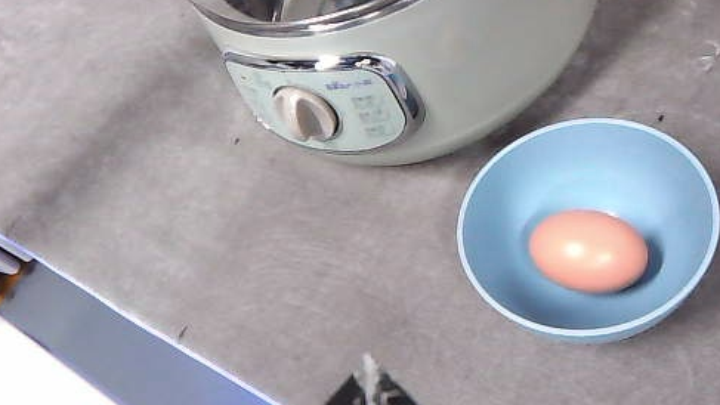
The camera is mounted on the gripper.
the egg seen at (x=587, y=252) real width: 6 cm
